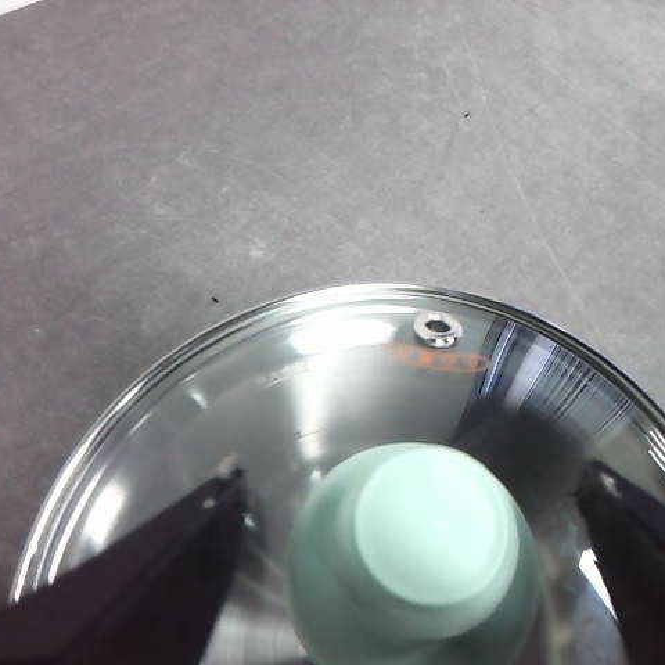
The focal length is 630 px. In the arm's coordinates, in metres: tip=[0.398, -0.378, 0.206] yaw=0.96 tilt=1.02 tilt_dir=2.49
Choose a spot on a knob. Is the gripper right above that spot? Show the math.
Knob: pixel (426, 542)
Where the gripper would land: (420, 484)
Offset right in the picture ~ 0.000 m
Offset up in the picture ~ -0.017 m
Picture right, in the arm's axes = (cos(yaw), sin(yaw)) = (cos(0.96), sin(0.96)) = (0.574, 0.819)
Picture up, in the arm's axes = (-sin(yaw), cos(yaw)) = (-0.819, 0.574)
Move = offset right * picture right + offset up * picture up = 0.000 * (0.574, 0.819) + (-0.017) * (-0.819, 0.574) = (0.014, -0.010) m
Goal = tip + move = (0.398, -0.378) + (0.014, -0.010) = (0.412, -0.388) m
Distance to move = sqrt(0.014**2 + (-0.010)**2) = 0.017 m
Lined up (within 0.02 m)? 0.017 < 0.02, so yes
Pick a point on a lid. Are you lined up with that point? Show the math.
Lid: pixel (377, 374)
Where the gripper would land: (420, 484)
Offset right in the picture ~ -0.009 m
Offset up in the picture ~ 0.039 m
Picture right, in the arm's axes = (cos(yaw), sin(yaw)) = (cos(0.96), sin(0.96)) = (0.574, 0.819)
Picture up, in the arm's axes = (-sin(yaw), cos(yaw)) = (-0.819, 0.574)
Move = offset right * picture right + offset up * picture up = -0.009 * (0.574, 0.819) + 0.039 * (-0.819, 0.574) = (-0.037, 0.015) m
Goal = tip + move = (0.398, -0.378) + (-0.037, 0.015) = (0.361, -0.363) m
Distance to move = sqrt((-0.037)**2 + 0.015**2) = 0.040 m
Lined up (within 0.02 m)? 0.040 >= 0.02, so no
